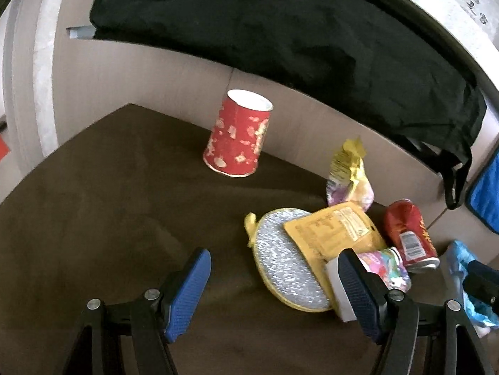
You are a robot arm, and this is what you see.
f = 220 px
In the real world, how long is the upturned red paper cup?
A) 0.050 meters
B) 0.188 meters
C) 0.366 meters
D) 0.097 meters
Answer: D
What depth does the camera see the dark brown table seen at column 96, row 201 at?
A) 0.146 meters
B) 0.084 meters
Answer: A
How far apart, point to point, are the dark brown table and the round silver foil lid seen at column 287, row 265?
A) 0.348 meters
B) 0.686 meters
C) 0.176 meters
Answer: C
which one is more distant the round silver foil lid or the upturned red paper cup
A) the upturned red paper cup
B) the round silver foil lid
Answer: A
